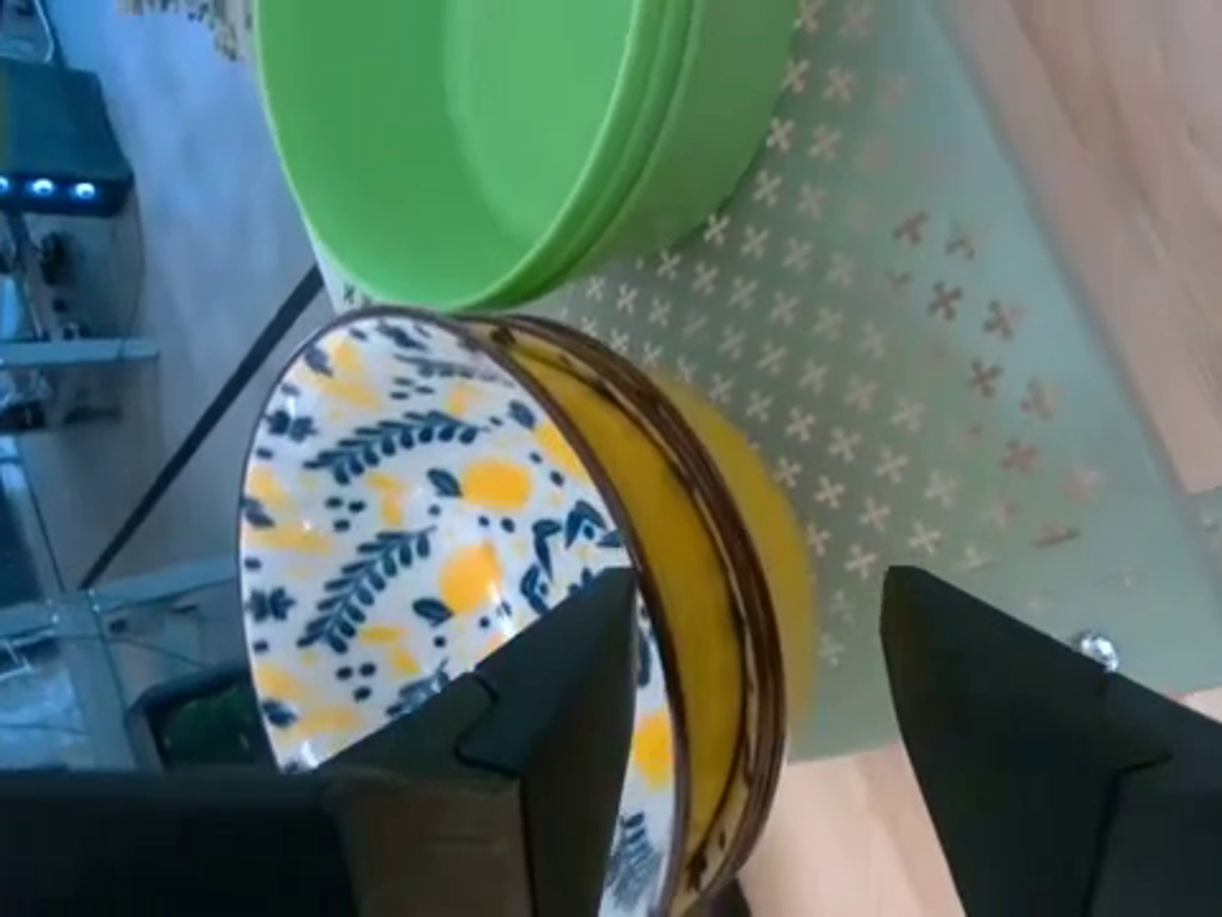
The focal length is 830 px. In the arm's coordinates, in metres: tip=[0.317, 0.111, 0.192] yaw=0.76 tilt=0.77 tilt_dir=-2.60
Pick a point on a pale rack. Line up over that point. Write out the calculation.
Pale rack: pixel (940, 383)
Going straight down, the gripper lands at: (984, 515)
Gap right in the image ≈ -0.010 m
Gap up in the image ≈ 0.025 m
Image right, in the arm's axes = (cos(yaw), sin(yaw)) = (cos(0.76), sin(0.76)) = (0.725, 0.689)
Image up, in the arm's axes = (-sin(yaw), cos(yaw)) = (-0.689, 0.725)
Move = gap right × image right + gap up × image up = -0.010 × (0.725, 0.689) + 0.025 × (-0.689, 0.725) = (-0.024, 0.011) m
Target = tip + move = (0.317, 0.111) + (-0.024, 0.011) = (0.293, 0.122) m
Length of the move = √((-0.024)² + 0.011²) = 0.026 m
Lined up to begin with (within 0.02 m)? 0.026 ≥ 0.02, so no
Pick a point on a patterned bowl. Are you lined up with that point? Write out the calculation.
Patterned bowl: pixel (418, 599)
Going straight down, the gripper lands at: (984, 515)
Gap right in the image ≈ -0.102 m
Gap up in the image ≈ -0.026 m
Image right, in the arm's axes = (cos(yaw), sin(yaw)) = (cos(0.76), sin(0.76)) = (0.725, 0.689)
Image up, in the arm's axes = (-sin(yaw), cos(yaw)) = (-0.689, 0.725)
Move = gap right × image right + gap up × image up = -0.102 × (0.725, 0.689) + (-0.026) × (-0.689, 0.725) = (-0.056, -0.089) m
Target = tip + move = (0.317, 0.111) + (-0.056, -0.089) = (0.261, 0.022) m
Length of the move = √((-0.056)² + (-0.089)²) = 0.105 m
Lined up (within 0.02 m)? 0.105 ≥ 0.02, so no
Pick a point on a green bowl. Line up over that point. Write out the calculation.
Green bowl: pixel (520, 128)
Going straight down, the gripper lands at: (984, 515)
Gap right in the image ≈ -0.110 m
Gap up in the image ≈ 0.081 m
Image right, in the arm's axes = (cos(yaw), sin(yaw)) = (cos(0.76), sin(0.76)) = (0.725, 0.689)
Image up, in the arm's axes = (-sin(yaw), cos(yaw)) = (-0.689, 0.725)
Move = gap right × image right + gap up × image up = -0.110 × (0.725, 0.689) + 0.081 × (-0.689, 0.725) = (-0.136, -0.017) m
Target = tip + move = (0.317, 0.111) + (-0.136, -0.017) = (0.181, 0.094) m
Length of the move = √((-0.136)² + (-0.017)²) = 0.137 m
Lined up to begin with (within 0.02 m)? 0.137 ≥ 0.02, so no
